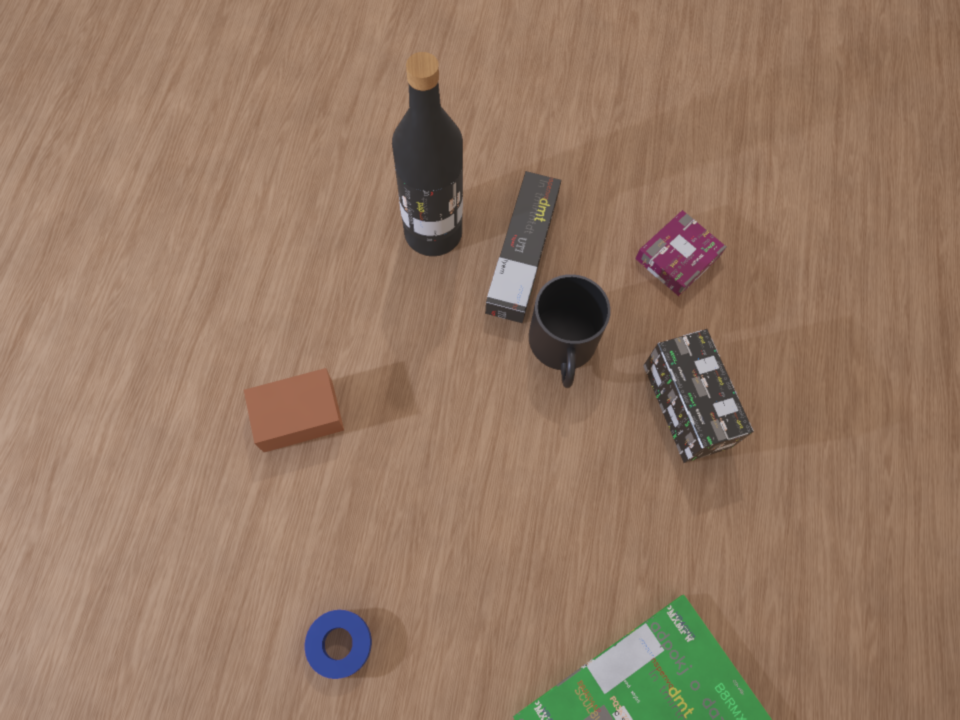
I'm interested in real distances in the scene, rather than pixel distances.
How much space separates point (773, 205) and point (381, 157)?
0.526 metres

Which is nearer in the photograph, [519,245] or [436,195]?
[436,195]

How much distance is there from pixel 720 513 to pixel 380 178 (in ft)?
1.964

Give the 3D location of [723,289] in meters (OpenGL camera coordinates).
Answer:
(0.309, 0.089, -0.968)

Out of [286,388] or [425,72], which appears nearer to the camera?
[425,72]

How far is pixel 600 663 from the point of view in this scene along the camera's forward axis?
0.799 m

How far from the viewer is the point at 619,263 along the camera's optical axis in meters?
0.978

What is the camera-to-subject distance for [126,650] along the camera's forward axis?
0.803 metres

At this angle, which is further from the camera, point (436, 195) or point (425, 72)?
point (436, 195)

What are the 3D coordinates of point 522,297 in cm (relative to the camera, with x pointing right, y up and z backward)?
(5.1, 7.5, -91.7)

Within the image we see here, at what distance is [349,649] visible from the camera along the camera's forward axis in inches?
31.85

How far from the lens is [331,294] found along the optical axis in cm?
95.3

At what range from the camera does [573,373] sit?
850 mm

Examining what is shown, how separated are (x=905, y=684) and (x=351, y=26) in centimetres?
108.3

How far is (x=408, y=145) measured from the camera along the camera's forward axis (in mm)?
785

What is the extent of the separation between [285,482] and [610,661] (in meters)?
0.405

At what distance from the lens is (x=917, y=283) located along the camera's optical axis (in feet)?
3.209

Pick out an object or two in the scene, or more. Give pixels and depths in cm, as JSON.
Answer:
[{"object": "block", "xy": [293, 410], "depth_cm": 85.4}, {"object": "box", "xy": [523, 247], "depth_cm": 94.1}]
